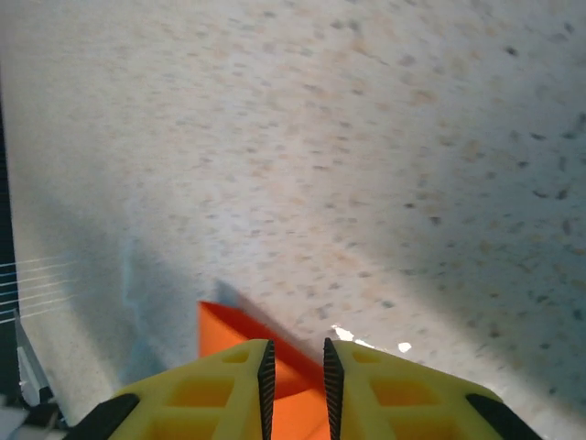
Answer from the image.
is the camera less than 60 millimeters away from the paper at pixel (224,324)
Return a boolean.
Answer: false
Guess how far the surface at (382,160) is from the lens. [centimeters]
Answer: 11 centimeters
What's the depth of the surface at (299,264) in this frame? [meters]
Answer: 0.14 meters
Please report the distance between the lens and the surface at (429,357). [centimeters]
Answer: 11 centimeters
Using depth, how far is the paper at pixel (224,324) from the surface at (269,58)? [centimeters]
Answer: 11 centimeters
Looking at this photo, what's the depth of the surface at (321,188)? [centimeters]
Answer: 13 centimeters
